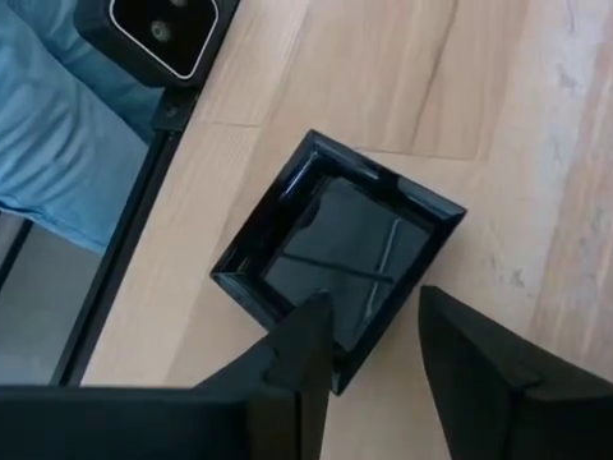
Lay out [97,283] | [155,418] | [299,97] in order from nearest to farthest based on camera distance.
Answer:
[155,418]
[299,97]
[97,283]

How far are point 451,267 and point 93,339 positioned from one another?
0.15 metres

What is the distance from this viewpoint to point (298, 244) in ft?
0.48

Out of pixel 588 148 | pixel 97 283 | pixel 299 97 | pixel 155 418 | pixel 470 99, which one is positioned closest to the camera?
pixel 155 418

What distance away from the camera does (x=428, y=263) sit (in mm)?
120

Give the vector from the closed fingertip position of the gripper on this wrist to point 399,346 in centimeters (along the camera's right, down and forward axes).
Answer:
(1.0, 1.6, 1.5)

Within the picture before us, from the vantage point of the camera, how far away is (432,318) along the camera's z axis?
91 mm

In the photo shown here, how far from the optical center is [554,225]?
113mm

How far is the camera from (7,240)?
6.081ft

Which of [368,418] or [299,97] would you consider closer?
[368,418]

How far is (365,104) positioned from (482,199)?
0.192ft

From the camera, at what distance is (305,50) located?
0.18 m

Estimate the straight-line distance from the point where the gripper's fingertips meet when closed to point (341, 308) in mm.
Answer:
25

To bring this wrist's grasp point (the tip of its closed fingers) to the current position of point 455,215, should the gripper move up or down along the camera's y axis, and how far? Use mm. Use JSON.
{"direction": "up", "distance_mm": 24}

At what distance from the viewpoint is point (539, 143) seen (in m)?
0.12

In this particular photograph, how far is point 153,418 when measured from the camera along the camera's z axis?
3.6 centimetres

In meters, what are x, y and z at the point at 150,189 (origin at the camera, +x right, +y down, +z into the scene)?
(-0.072, -0.019, 0.196)

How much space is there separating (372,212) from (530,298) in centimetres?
5.4

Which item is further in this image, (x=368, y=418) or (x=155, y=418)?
(x=368, y=418)

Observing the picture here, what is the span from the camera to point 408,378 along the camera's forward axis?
0.12m

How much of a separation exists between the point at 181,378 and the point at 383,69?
139 millimetres

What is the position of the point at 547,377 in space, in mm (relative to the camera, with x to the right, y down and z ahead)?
(36, 22, 59)

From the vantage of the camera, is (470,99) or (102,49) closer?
(470,99)

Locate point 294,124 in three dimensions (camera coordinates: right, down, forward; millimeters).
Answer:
(-5, -43, 168)

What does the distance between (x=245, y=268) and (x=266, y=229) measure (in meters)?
0.02

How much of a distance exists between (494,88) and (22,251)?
2.11 m

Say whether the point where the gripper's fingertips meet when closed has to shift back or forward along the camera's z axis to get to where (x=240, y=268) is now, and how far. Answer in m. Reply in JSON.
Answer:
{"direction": "forward", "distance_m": 0.039}
